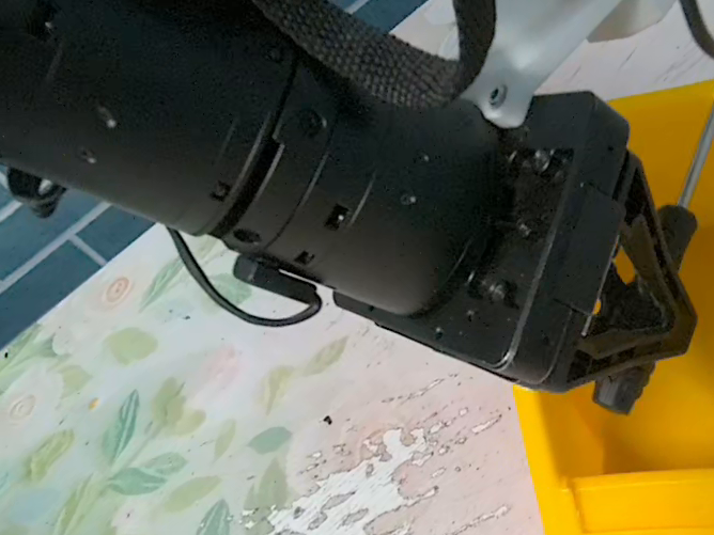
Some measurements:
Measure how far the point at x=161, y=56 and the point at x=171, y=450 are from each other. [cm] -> Close to 35.5 cm.
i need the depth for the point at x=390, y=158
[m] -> Close to 0.161 m.
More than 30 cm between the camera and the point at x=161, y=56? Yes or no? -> no
